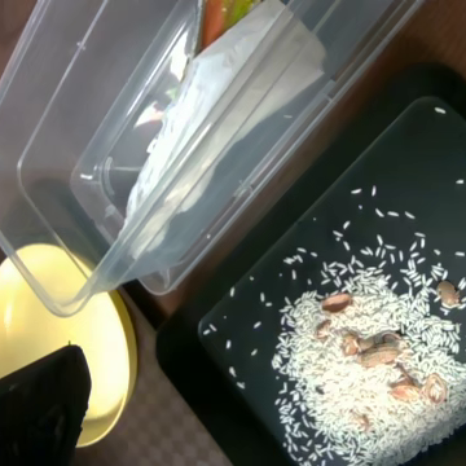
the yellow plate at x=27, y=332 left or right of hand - Left
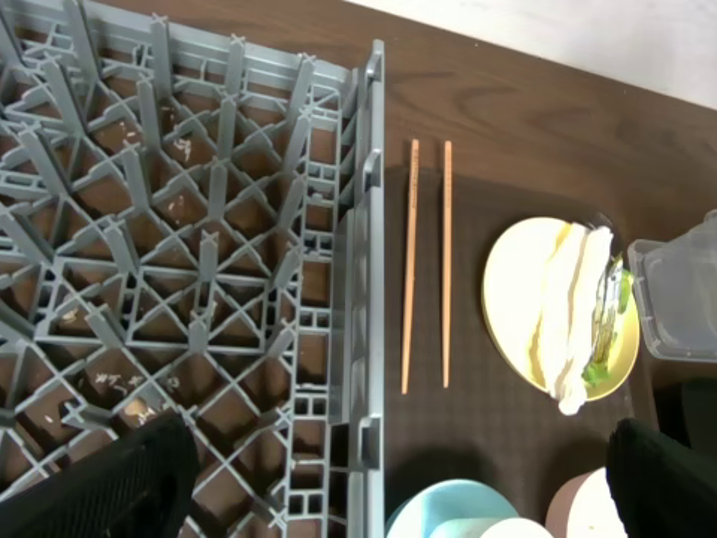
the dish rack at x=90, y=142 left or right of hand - Left
